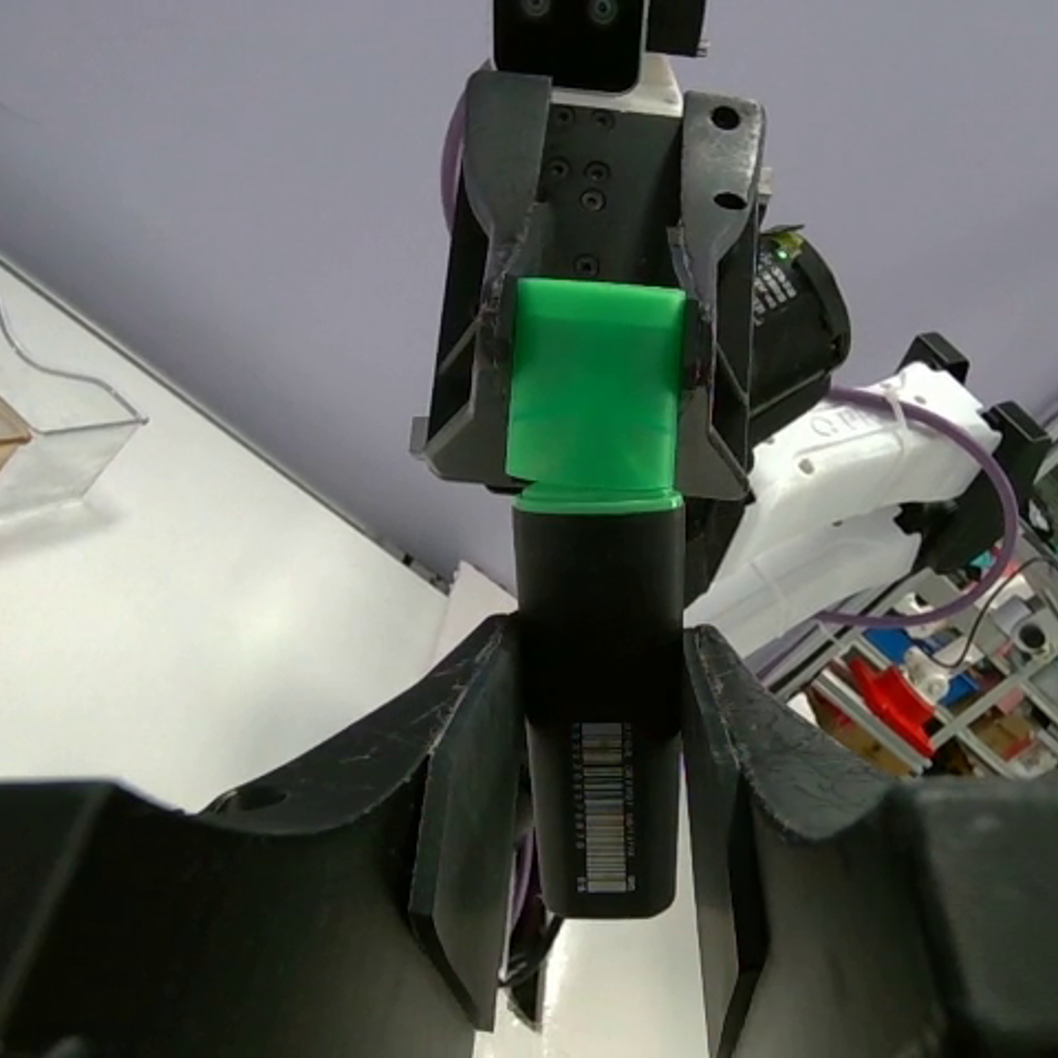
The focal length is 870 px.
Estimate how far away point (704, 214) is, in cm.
18.8
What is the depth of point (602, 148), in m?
0.208
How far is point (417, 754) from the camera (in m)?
0.086
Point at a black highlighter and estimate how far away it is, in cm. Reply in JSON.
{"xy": [598, 730], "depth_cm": 14.4}
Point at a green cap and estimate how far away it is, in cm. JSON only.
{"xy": [591, 411], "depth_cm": 13.4}
